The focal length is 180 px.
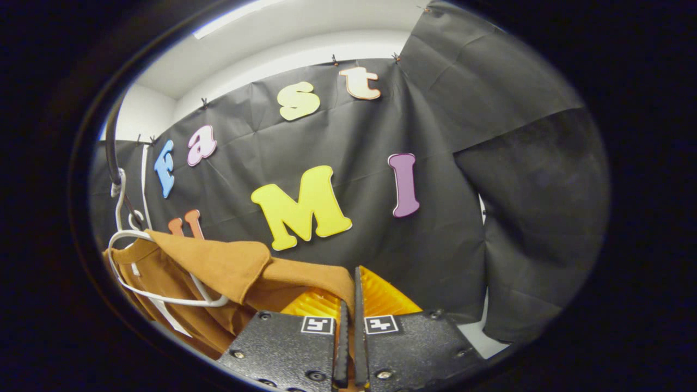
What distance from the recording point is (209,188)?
61.6 centimetres

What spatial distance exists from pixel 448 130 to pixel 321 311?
32.57 inches

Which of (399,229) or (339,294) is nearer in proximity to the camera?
(339,294)

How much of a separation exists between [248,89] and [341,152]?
723 mm

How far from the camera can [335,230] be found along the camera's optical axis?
684 mm

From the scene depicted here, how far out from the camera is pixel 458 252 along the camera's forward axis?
2.366ft

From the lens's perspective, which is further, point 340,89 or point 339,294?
point 340,89

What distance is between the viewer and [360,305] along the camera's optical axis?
0.286ft

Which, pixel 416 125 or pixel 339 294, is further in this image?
pixel 416 125

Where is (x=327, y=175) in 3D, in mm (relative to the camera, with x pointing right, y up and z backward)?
(-90, 113, -691)

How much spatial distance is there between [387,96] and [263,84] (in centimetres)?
69.2

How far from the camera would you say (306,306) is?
0.085 meters

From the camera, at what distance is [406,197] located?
2.305ft

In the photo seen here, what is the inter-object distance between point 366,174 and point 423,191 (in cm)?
26.5

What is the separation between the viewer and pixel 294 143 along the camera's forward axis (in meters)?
0.687

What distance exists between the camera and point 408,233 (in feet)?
2.372

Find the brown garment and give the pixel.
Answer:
[218, 267]

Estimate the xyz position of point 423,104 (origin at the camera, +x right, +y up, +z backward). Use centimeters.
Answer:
(36.3, 53.6, -68.7)
